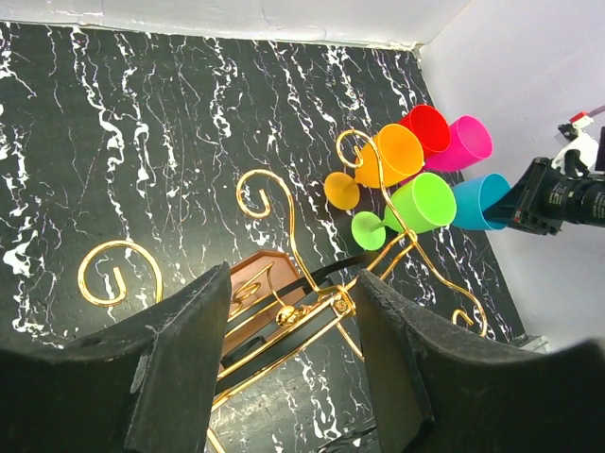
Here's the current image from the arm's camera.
1. How far does the camera sit from the spot at pixel x=54, y=226? Give it in metres.
0.468 m
2. What's the z-distance of the spot at pixel x=395, y=308 from the camera? Give it in metres.
0.099 m
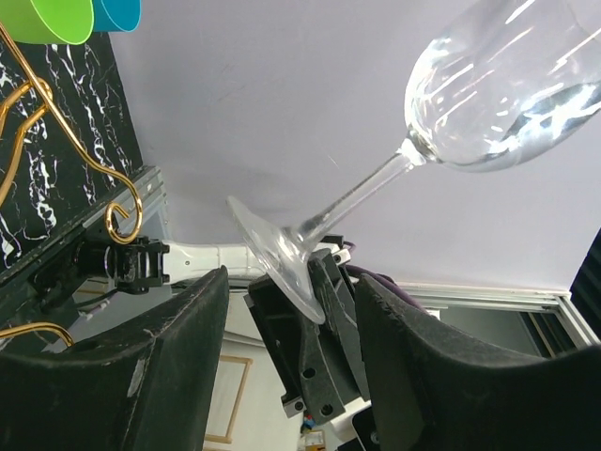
3. How far does the camera sit from the spot at pixel x=481, y=42? Give it in metres.
0.134 m
4. What's the z-distance of the spot at pixel x=72, y=235 from the camera? Give it in metres.
0.570 m
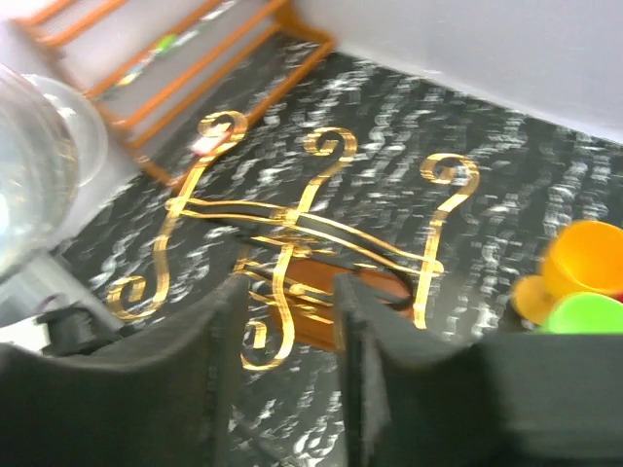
5. How far does the camera sit from the spot at pixel x=599, y=74? Give it in metres.
0.598 m
6. What's the z-distance of the spot at pixel x=287, y=275 from the camera? Give it in metres.
0.591 m
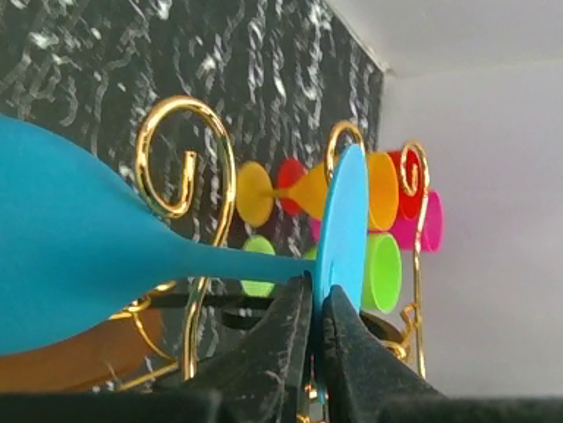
7. How far does the camera sit from the spot at pixel x=337, y=294? Give it in metres.
0.131 m
8. What's the z-distance of the spot at pixel x=241, y=81 from the camera? Give it in metres.
0.673 m
